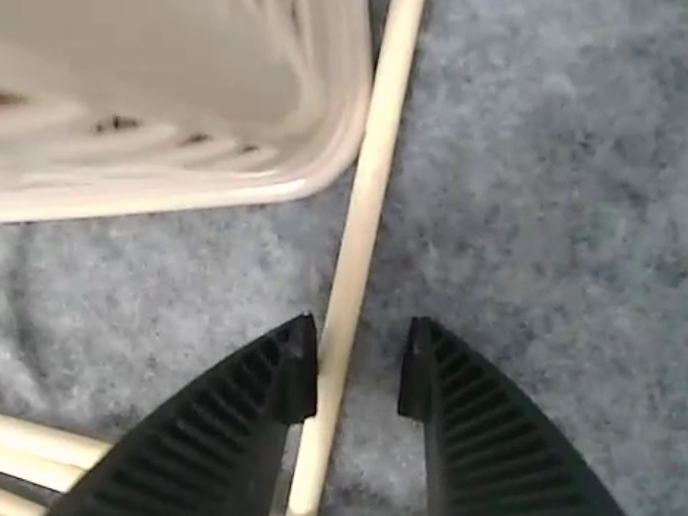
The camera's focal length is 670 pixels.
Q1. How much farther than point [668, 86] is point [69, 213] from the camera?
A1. 37 millimeters

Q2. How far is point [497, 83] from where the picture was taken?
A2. 141 millimeters

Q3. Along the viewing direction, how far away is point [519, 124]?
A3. 141 millimeters

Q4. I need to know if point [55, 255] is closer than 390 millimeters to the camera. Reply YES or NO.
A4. YES

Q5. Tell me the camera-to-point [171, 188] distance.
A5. 157 millimeters

